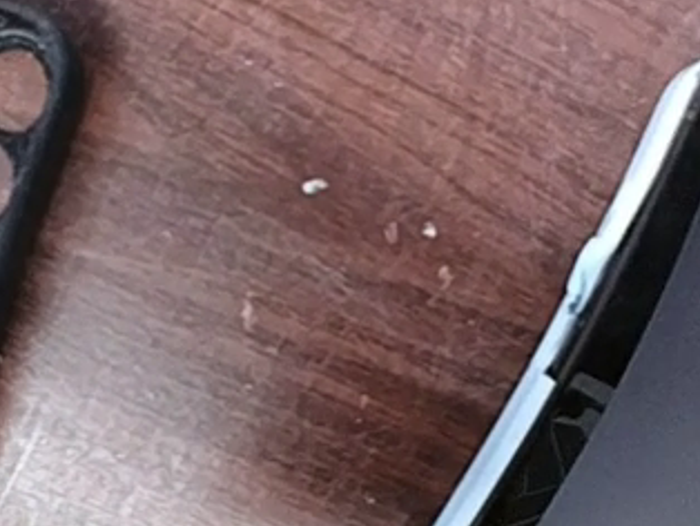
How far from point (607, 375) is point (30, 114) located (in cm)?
11.2

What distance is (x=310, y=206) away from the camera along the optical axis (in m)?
0.131

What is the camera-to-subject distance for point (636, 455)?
12.2 centimetres

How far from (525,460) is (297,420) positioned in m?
0.041

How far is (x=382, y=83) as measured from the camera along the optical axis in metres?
0.130

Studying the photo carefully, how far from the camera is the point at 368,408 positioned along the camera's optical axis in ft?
0.437

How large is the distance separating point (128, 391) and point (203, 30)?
0.067m

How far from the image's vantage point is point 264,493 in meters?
0.134

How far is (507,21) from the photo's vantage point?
0.130 metres

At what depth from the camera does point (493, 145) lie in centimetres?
13.1

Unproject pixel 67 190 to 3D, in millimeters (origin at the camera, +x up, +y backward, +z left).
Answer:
(13, -130, 51)

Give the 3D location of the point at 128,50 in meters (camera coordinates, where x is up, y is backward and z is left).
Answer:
(0.038, -0.129, 0.040)

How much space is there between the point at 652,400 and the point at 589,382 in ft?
0.040

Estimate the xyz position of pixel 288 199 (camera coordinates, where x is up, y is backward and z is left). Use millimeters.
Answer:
(11, -131, 11)

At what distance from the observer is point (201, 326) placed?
13.2cm

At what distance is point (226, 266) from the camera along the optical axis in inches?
5.17

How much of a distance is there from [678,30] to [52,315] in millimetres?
129
